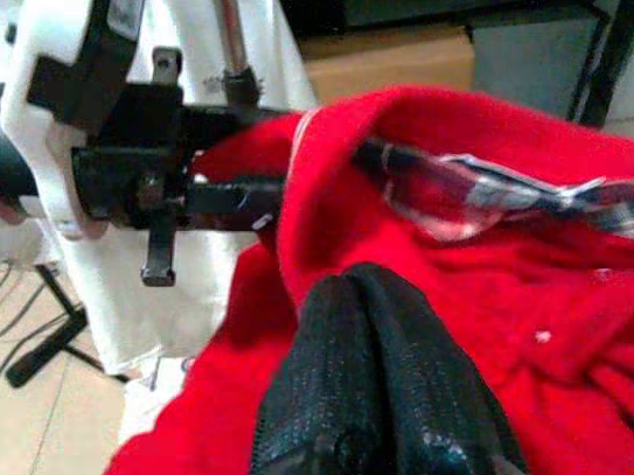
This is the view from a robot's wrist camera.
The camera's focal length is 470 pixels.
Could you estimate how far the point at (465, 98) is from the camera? 15.2 centimeters
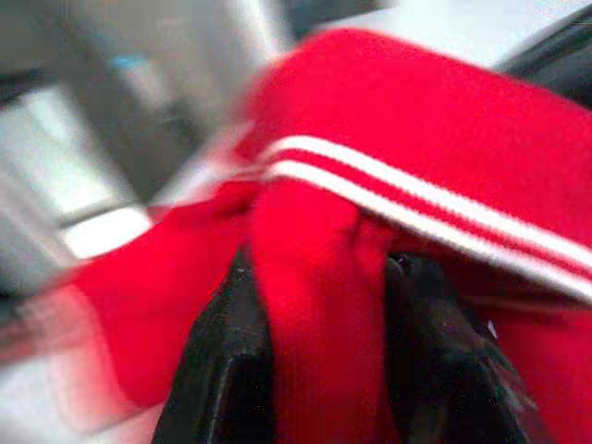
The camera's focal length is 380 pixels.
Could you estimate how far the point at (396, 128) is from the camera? 6.7 centimeters
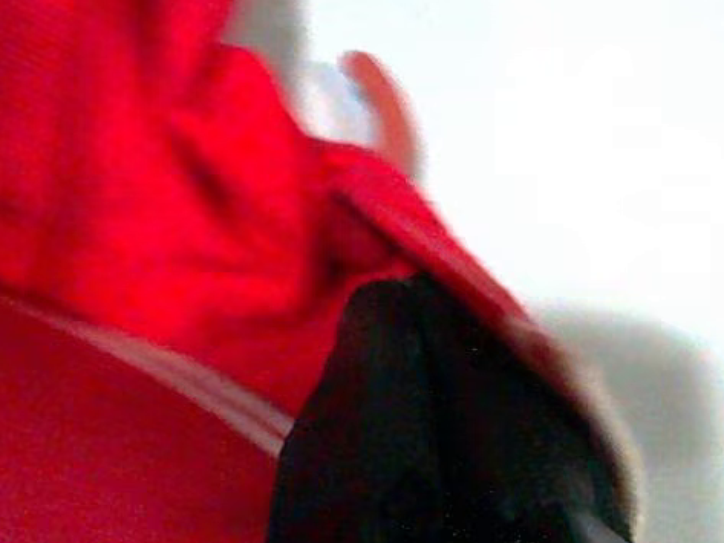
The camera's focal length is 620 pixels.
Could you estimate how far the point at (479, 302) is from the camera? 7.7 centimeters
